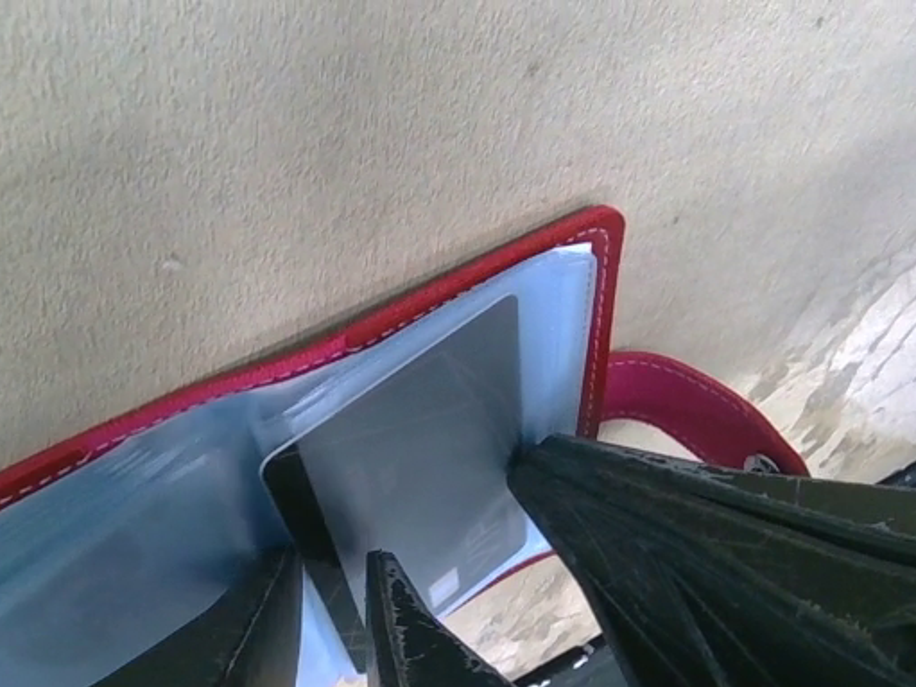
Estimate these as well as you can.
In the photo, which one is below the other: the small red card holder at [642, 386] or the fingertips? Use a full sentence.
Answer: The fingertips appear below the small red card holder at [642, 386] in the photo.
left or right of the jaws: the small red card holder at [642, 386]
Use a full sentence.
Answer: The small red card holder at [642, 386] lies to the gripper's right.
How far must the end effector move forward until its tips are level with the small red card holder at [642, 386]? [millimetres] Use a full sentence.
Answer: Moving straight along its axis, the tool tip reaches the level of the small red card holder at [642, 386] after 48 mm.
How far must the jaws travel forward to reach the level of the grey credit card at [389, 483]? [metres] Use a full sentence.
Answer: In the pointing direction, the distance still to close between the jaws and the grey credit card at [389, 483] is 0.014 m.
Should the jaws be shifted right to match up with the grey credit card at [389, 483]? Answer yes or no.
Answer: Yes.
